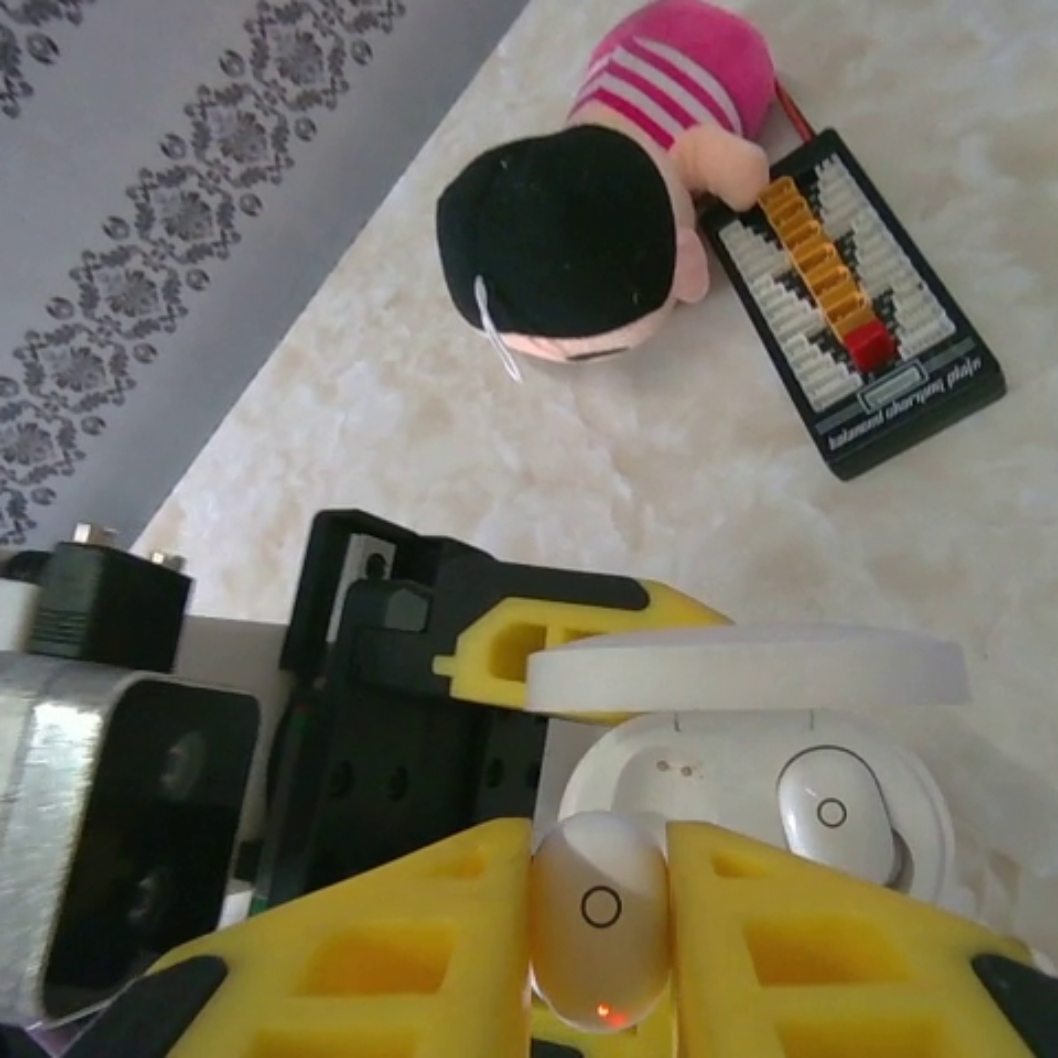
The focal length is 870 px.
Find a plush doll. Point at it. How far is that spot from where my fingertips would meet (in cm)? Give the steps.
Where the fingertips would meet: pixel (599, 865), depth ~ 9.3 cm
Plush doll: pixel (565, 230), depth ~ 32.9 cm
Forward = object depth - fingertip depth = 32.9 - 9.3 = 23.6 cm
Right of the fingertips ~ -1.1 cm
Down from the fingertips ~ -15.2 cm
Total distance = sqrt(forward**2 + right**2 + down**2) = sqrt(23.6**2 + (-1.1)**2 + (-15.2)**2) = 28.1 cm
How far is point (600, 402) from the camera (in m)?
0.406
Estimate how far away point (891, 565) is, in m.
0.312
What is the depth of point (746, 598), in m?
0.337
